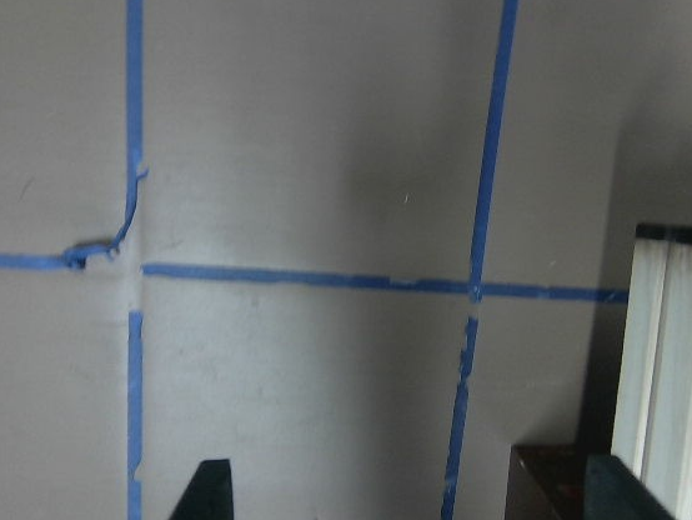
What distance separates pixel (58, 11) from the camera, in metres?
That's 0.362 m.
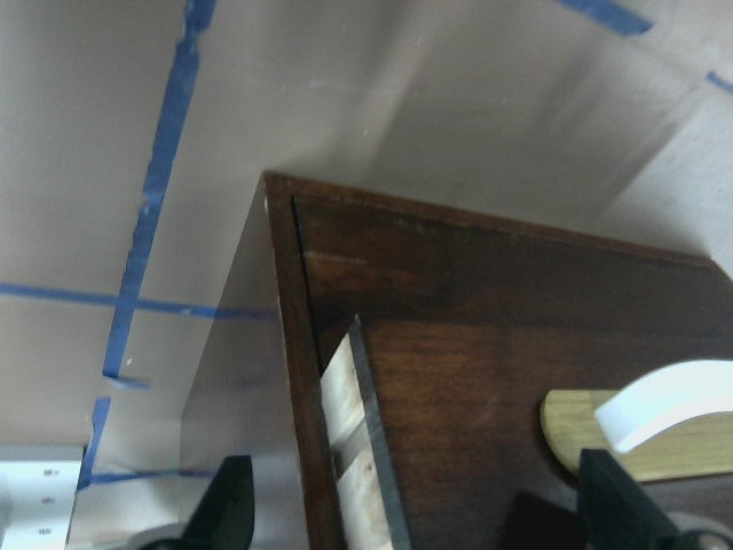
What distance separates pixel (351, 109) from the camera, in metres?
That's 0.235 m.
